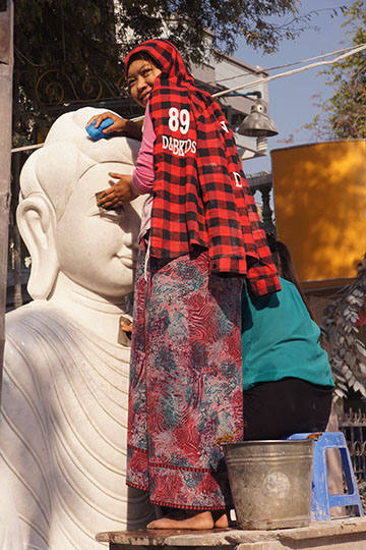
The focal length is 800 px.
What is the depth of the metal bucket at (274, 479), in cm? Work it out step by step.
Edge pixels: (267, 441), (267, 530)
True size ≈ 27.6 cm
Size in pixels = 530 - 441 = 89 px
Depth = focal length * true size / size in pixels = 800 * 27.6 / 89 = 248.1 cm
